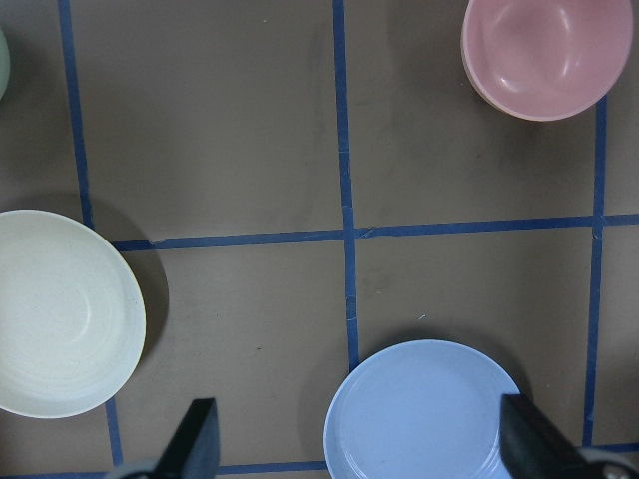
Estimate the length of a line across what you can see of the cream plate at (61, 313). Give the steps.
Actual span ≈ 19.0 cm
Opposite edges: (72, 220), (72, 415)
Span in the image = 415 − 220 = 195 px
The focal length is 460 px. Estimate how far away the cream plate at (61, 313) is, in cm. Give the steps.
Distance = focal length × actual span / span in the image = 460 × 19.0 / 195 = 44.8 cm
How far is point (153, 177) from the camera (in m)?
0.435
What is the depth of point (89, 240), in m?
0.422
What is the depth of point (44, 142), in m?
0.430
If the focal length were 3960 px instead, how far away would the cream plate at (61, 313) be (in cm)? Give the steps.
Distance = focal length × actual span / span in the image = 3960 × 19.0 / 195 = 385.8 cm
